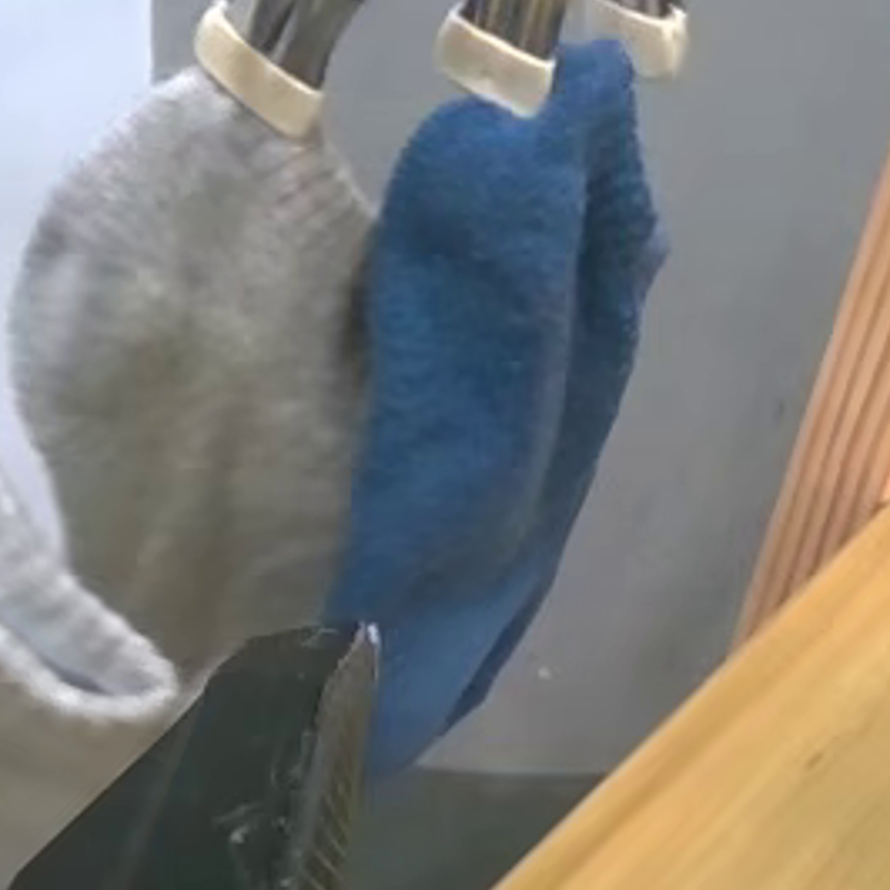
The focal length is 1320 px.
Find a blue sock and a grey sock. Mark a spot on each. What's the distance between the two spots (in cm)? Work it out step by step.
Blue sock: pixel (516, 252), depth ≈ 22.9 cm
Grey sock: pixel (189, 342), depth ≈ 23.5 cm
Difference across the image ≈ 6.1 cm
Depth difference = 23.5 - 22.9 = 0.6 cm
Distance = √(difference across the image² + depth difference²) = √(6.1² + 0.6²) = 6.1 cm
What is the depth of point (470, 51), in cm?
22.0
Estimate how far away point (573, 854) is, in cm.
39.0
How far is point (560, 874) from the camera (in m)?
0.383
